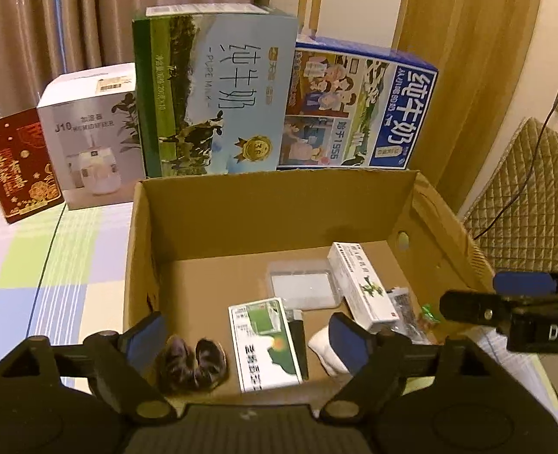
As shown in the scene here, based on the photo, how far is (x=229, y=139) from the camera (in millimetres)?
435

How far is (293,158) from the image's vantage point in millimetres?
538

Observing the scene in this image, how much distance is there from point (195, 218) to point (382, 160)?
0.392m

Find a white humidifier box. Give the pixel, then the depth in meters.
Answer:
(92, 137), 0.352 meters

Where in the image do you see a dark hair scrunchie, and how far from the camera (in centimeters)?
(192, 362), 27.1 centimeters

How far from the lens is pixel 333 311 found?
363mm

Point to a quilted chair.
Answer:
(537, 206)

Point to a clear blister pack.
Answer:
[302,282]

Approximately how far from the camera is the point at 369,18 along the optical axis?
1.845ft

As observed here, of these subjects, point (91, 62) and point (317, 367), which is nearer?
point (317, 367)

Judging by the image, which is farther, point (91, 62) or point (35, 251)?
point (91, 62)

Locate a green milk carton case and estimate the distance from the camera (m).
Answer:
[213, 94], 0.376 m

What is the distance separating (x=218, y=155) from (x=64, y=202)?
25.8 cm

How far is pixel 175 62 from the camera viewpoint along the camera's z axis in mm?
328

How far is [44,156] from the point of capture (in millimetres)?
357

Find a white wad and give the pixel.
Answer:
(323, 346)

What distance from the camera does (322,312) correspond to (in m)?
0.361

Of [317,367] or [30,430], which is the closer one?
[30,430]

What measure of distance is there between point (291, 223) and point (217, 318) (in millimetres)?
139

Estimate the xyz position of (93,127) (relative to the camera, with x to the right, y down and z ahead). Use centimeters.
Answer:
(-23.0, -12.9, 34.5)

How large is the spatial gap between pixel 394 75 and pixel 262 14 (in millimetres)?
246

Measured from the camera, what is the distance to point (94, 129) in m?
0.347

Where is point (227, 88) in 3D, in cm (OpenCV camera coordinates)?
(-6.1, -17.5, 37.7)
